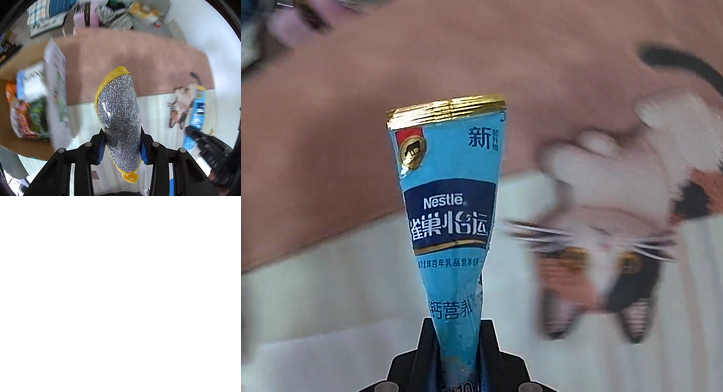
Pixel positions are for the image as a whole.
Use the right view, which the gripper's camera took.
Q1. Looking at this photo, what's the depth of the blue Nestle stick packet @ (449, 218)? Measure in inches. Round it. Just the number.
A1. 4

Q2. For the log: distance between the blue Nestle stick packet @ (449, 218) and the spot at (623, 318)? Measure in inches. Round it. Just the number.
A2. 7

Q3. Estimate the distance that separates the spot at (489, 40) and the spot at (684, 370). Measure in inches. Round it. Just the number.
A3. 13

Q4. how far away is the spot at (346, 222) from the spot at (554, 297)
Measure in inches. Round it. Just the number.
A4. 7

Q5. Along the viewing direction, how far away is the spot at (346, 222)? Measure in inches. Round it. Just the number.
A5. 10

